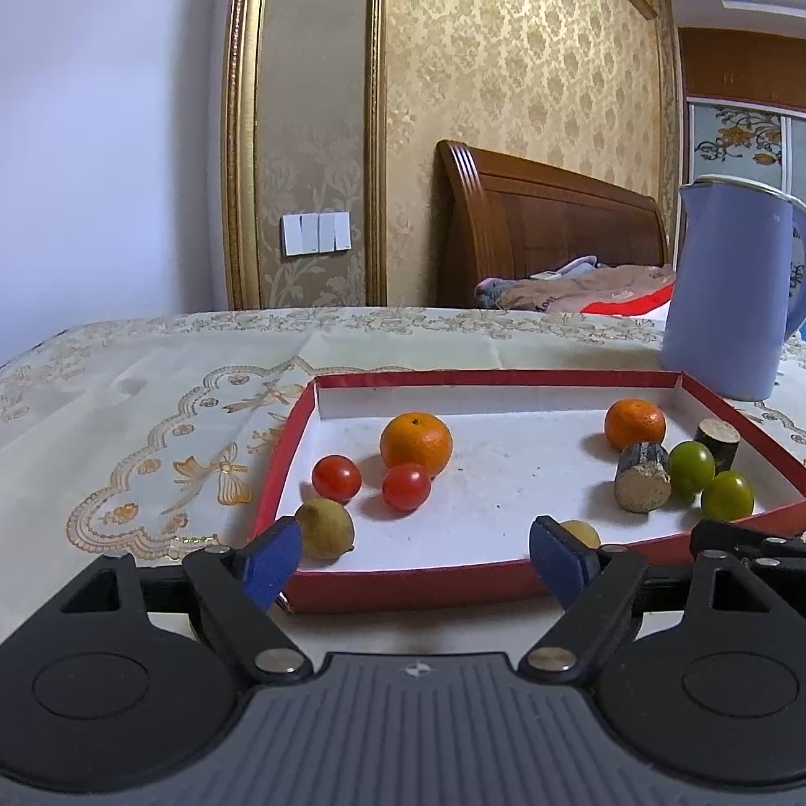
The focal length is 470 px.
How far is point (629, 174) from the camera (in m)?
2.027
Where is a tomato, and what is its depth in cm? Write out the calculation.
Pixel: (336, 480)
Edge pixels: (318, 461), (353, 496)
Apparent size = sqrt((353 - 318)^2 + (496 - 461)^2) = 49 px
Real size: about 2.7 cm
Distance = focal length * real size / apparent size = 470 * 2.7 / 49 = 25.9 cm
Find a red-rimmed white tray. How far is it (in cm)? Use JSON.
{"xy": [532, 451], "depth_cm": 30.7}
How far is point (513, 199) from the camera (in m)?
1.322
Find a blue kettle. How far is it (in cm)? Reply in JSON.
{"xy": [732, 314], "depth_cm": 39.0}
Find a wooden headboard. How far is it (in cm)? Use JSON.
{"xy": [522, 216], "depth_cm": 136.3}
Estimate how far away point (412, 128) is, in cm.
108.8
